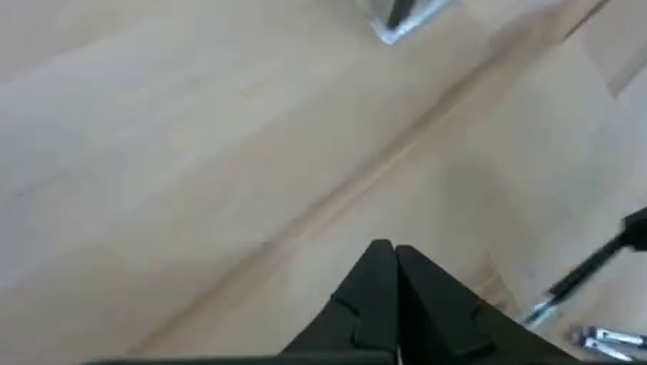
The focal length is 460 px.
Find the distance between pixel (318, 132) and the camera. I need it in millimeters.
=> ~159 mm
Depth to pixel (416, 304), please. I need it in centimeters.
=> ~8.0 cm
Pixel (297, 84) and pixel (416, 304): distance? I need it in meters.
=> ~0.099 m
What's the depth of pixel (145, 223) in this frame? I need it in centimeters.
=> ~13.2 cm
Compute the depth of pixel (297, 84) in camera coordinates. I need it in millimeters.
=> ~158 mm
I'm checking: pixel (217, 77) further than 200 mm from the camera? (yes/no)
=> no
